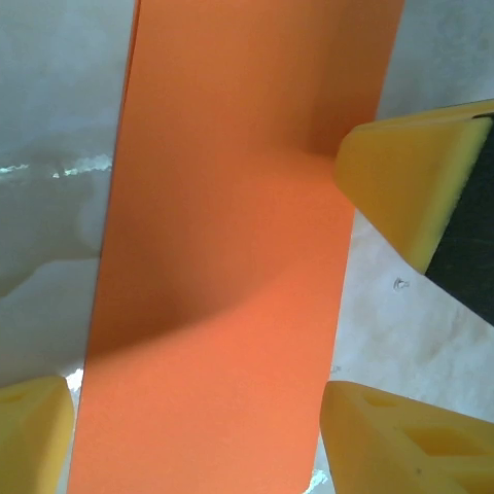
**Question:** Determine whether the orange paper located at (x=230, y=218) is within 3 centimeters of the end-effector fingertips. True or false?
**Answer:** False.

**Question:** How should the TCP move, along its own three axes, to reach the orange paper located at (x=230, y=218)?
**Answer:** Right by 0.9 centimeters, up by 3.1 centimeters, forward by 3.5 centimeters.

